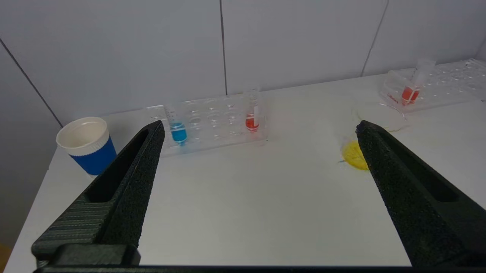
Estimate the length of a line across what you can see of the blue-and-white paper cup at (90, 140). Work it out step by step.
Physical size ≈ 7.4 cm
Opposite edges: (73, 158), (106, 125)
Size in the image = √((106 − 73)² + (158 − 125)²) = 47 px
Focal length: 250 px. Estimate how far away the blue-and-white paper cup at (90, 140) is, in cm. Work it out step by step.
Depth = focal length × physical size / size in the image = 250 × 7.4 / 47 = 39.4 cm
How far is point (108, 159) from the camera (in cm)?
44.4
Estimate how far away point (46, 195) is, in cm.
42.7
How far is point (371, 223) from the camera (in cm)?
37.8
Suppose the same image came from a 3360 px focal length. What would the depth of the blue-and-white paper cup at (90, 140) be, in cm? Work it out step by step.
Depth = focal length × physical size / size in the image = 3360 × 7.4 / 47 = 529.0 cm
